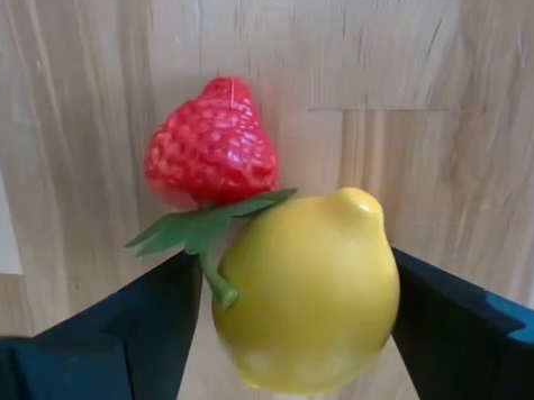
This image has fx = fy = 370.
Operator: Suppose the yellow lemon was accidentally set down in the red strawberry seen at (210, 145)'s spot. To return it, should it go right or left in this view?
Options: right | left
Robot: right
Operator: If the yellow lemon started tipping sideways toward the red strawberry seen at (210, 145), which side of the yellow lemon, left or right as the camera sees it, would need a brace?
Options: left | right
Robot: left
